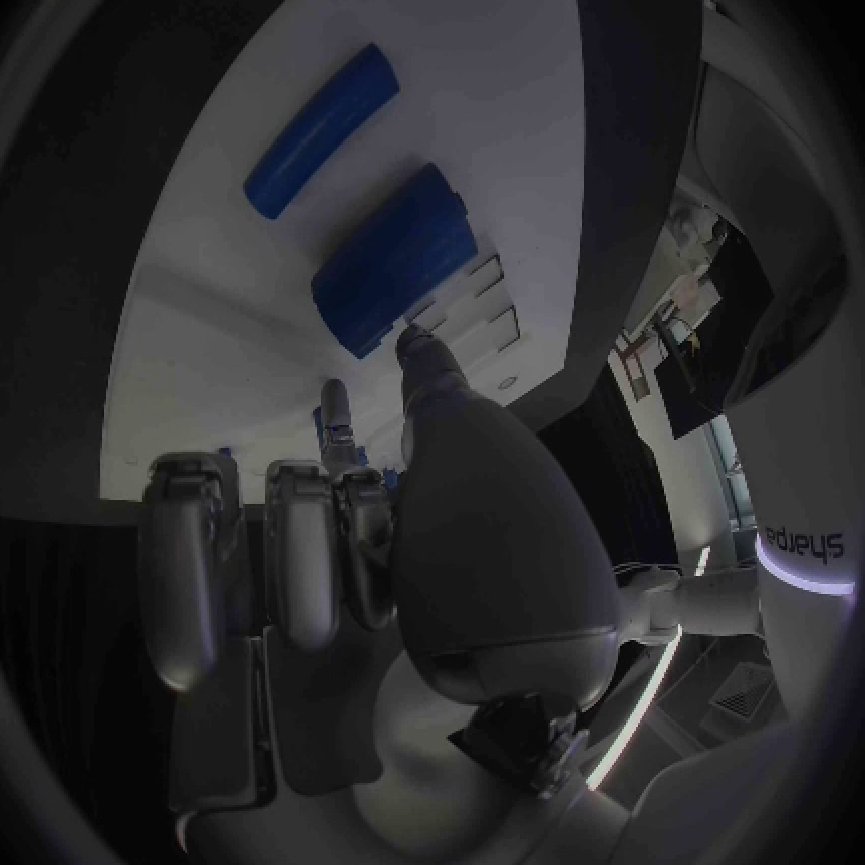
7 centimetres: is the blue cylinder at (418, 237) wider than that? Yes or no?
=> no
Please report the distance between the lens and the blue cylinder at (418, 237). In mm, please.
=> 82 millimetres
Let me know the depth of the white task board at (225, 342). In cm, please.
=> 10.0 centimetres
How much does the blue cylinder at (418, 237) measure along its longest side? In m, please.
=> 0.060 metres
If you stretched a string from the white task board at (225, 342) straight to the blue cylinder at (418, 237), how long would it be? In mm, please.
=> 87 millimetres
